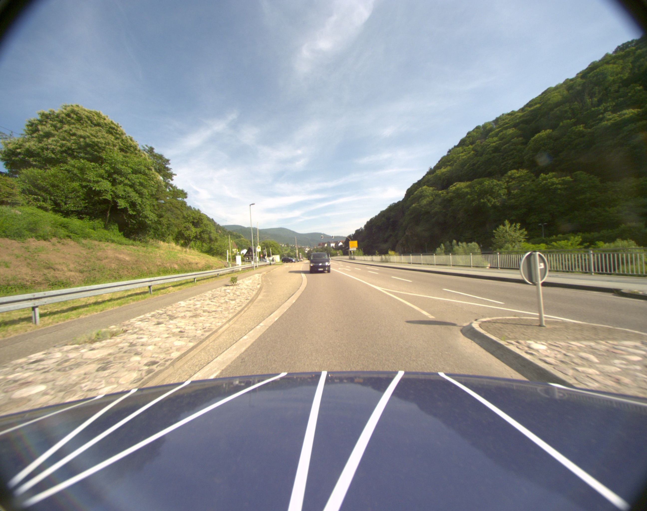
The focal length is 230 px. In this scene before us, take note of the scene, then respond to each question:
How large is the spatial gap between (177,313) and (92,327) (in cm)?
178

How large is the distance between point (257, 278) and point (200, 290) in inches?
204

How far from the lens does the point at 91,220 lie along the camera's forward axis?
26.8 m

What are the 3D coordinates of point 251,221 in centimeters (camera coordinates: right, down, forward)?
(-902, -448, 2808)

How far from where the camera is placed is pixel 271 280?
16.2m

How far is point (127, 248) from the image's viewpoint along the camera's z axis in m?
24.1

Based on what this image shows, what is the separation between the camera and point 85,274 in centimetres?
1730

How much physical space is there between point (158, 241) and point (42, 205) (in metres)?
10.5

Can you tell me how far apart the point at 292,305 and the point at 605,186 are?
11251 centimetres

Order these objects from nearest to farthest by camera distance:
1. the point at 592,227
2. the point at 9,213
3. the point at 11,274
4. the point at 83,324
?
the point at 83,324, the point at 11,274, the point at 9,213, the point at 592,227

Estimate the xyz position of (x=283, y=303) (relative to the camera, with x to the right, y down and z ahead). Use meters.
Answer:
(-1.46, 1.64, 8.12)

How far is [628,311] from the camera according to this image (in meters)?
5.92

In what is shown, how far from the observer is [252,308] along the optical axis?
7.66 m

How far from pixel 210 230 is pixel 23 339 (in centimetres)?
4175

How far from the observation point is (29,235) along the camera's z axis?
55.1 ft

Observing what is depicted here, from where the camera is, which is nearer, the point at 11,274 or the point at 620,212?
the point at 11,274

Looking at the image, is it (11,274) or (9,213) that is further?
(9,213)

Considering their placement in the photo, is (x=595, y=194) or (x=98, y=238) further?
(x=595, y=194)

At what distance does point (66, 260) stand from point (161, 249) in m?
13.3

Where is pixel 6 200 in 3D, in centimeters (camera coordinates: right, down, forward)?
(-2544, -459, 1815)

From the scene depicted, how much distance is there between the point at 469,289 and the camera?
9999 mm

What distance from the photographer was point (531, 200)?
79366 millimetres

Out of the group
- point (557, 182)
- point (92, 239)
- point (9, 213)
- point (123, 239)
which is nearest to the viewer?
point (9, 213)
